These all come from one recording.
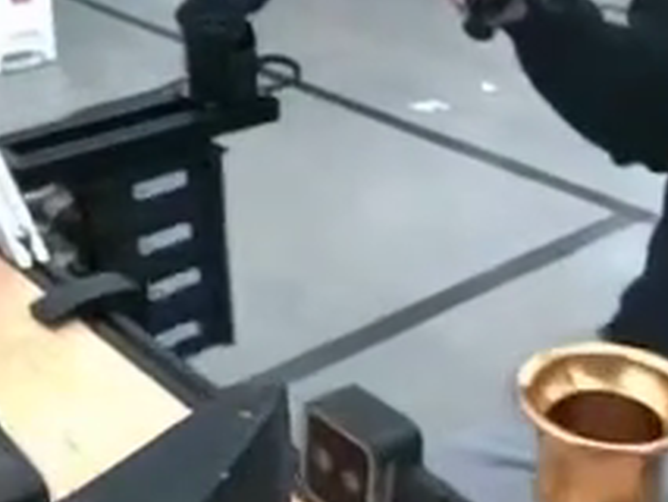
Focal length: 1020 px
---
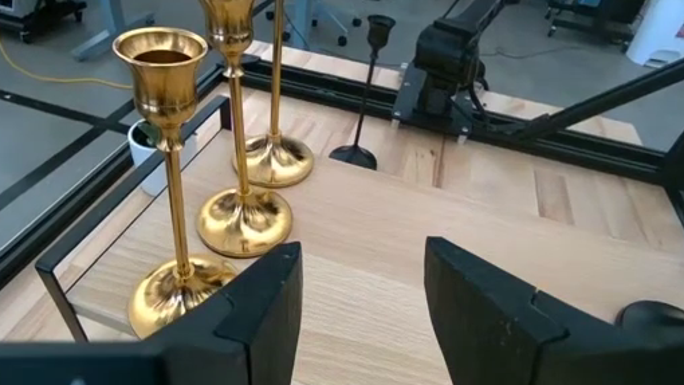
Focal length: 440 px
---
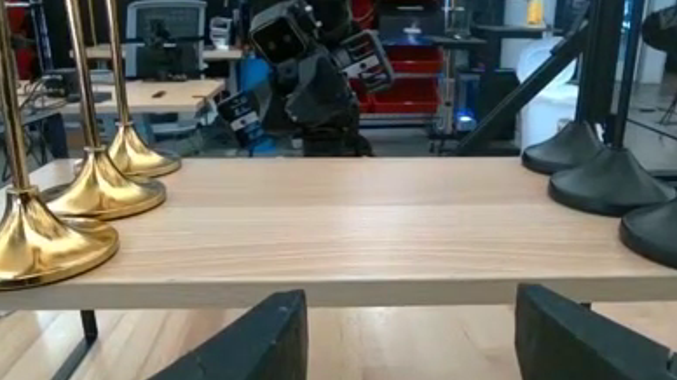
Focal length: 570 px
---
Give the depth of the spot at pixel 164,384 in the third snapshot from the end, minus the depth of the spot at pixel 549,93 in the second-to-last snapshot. -2.144m
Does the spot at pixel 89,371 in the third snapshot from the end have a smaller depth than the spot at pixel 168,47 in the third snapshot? yes
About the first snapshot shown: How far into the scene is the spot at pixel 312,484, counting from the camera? roughly 0.414m
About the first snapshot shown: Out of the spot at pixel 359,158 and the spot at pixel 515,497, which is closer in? the spot at pixel 515,497
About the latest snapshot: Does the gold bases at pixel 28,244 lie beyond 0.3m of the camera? no
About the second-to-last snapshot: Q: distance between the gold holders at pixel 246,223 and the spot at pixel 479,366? roughly 0.229m
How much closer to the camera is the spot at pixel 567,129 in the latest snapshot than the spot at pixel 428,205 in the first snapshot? 2.122m
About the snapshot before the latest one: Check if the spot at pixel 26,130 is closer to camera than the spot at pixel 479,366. no
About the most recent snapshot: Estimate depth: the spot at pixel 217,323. roughly 0.467m
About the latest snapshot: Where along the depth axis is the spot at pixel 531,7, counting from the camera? roughly 3.826m
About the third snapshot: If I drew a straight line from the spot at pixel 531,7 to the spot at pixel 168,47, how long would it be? roughly 2.502m
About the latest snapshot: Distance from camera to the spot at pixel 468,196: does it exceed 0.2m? yes
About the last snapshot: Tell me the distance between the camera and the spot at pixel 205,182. roughly 0.348m
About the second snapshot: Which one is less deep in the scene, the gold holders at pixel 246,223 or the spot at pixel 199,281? the spot at pixel 199,281
